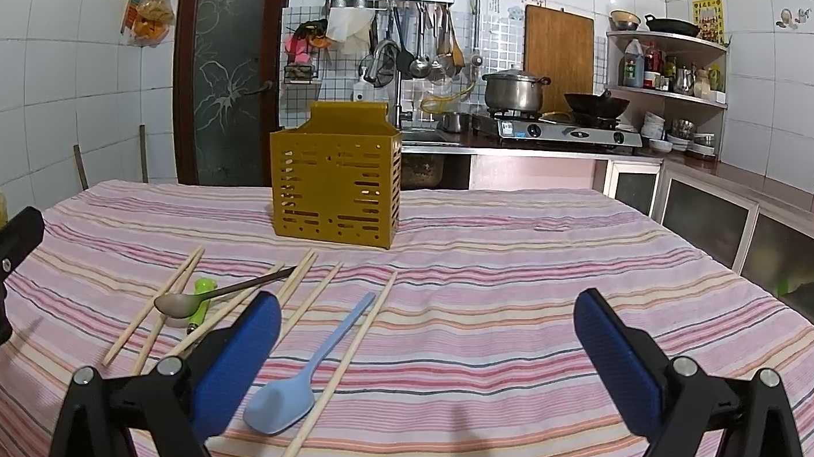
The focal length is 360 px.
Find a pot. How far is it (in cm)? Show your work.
Location: (513, 92)
Opposite edges: (485, 88), (542, 92)
Size in the image = sqrt((542 - 485)**2 + (92 - 88)**2) = 57 px
Real size ~ 23.3 cm
Distance = focal length * real size / size in the image = 360 * 23.3 / 57 = 147.2 cm
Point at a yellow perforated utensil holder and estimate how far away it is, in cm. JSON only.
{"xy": [336, 182], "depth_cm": 40.3}
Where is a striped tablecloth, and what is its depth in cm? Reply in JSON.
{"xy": [511, 281], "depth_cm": 33.6}
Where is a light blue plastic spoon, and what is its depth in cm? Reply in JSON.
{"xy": [290, 392], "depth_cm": 18.4}
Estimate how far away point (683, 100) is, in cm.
152.2
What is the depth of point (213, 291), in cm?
25.9
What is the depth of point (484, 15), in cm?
162.5
